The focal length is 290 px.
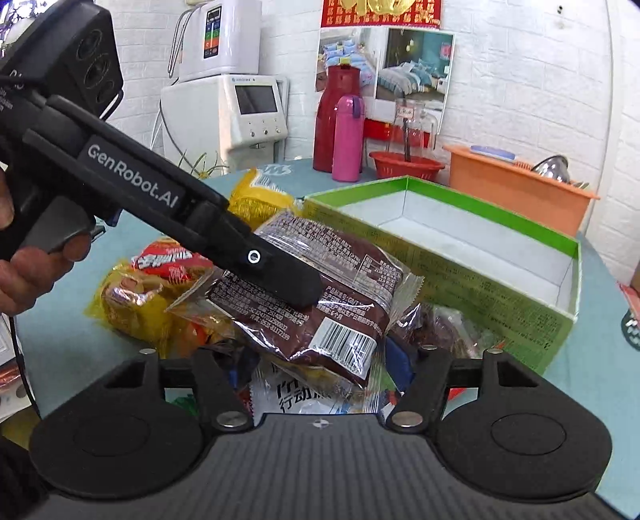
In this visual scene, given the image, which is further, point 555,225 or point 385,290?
point 555,225

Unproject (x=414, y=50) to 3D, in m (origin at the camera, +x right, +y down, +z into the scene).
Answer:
(0.233, -0.532, 0.594)

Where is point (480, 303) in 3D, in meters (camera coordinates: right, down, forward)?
(0.113, 0.031, 0.191)

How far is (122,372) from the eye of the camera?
6.7cm

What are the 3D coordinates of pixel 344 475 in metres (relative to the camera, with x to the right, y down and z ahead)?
(0.004, 0.037, 0.041)

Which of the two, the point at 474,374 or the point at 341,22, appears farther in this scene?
the point at 341,22

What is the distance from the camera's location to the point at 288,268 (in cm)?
11.4

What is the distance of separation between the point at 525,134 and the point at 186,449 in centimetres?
79.8

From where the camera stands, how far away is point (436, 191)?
0.401 meters

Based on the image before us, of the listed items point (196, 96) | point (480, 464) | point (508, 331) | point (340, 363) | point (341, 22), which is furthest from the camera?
point (196, 96)

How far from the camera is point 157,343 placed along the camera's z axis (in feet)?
0.633

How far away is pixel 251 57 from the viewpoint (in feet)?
2.480

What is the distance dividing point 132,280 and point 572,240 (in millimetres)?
461

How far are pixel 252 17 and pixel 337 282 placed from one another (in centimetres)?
96.2

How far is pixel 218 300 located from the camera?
11.4cm

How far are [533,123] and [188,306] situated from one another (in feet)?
2.550

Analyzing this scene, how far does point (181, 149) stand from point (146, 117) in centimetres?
25.1

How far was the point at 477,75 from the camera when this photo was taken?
1.822 ft

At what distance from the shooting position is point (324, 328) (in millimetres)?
121

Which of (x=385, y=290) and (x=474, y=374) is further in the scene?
(x=385, y=290)

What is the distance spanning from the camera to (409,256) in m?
0.228

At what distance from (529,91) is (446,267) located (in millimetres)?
644

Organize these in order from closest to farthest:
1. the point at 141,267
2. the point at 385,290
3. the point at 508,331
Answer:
the point at 385,290 < the point at 508,331 < the point at 141,267
